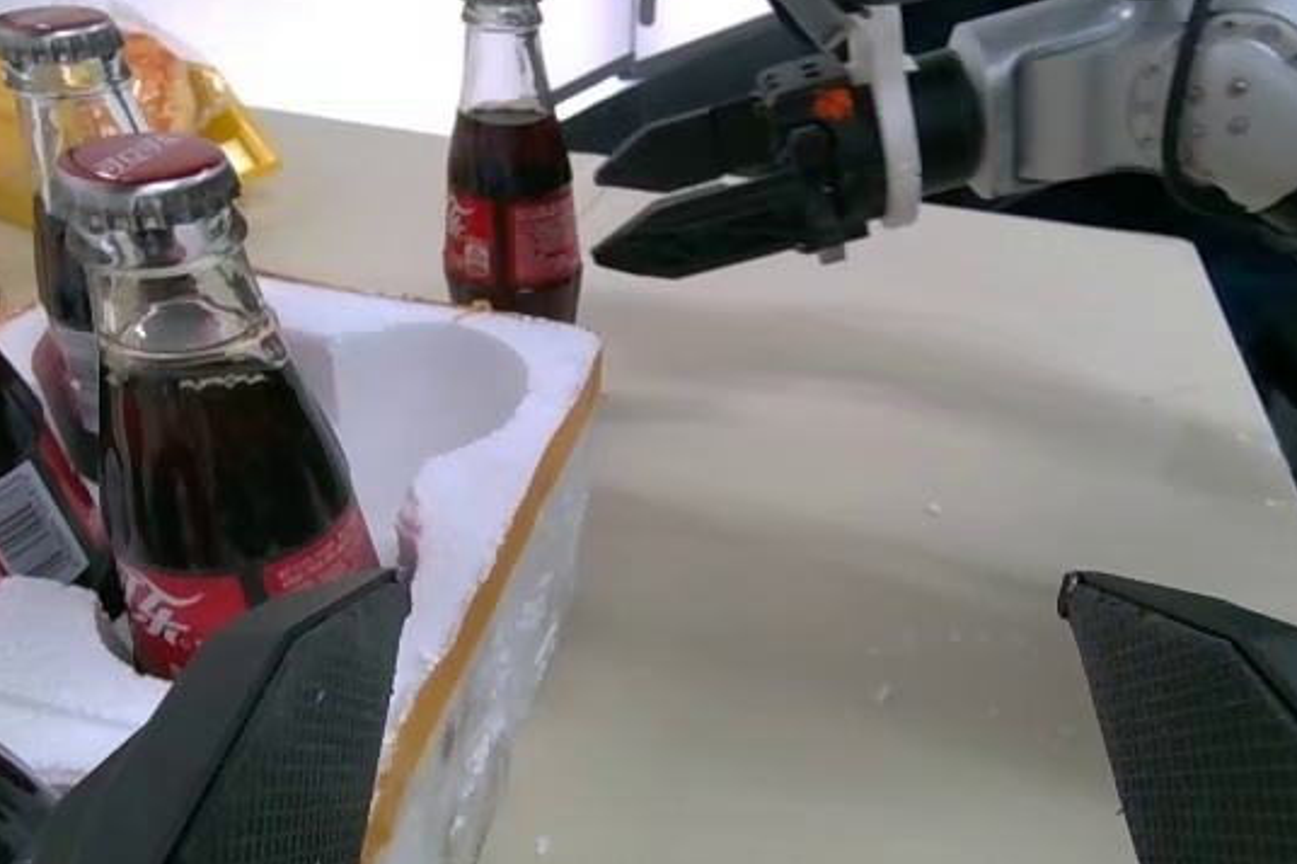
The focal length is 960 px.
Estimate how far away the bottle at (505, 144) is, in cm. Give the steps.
Actual size ≈ 4.3 cm
Edges: (452, 142), (565, 148)
Apparent size = √((565 - 452)² + (148 - 142)²) = 113 px
Distance = focal length · actual size / apparent size = 960 · 4.3 / 113 = 36.5 cm
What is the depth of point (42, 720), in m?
0.180
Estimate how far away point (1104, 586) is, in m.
0.093
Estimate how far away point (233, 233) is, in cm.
16.4
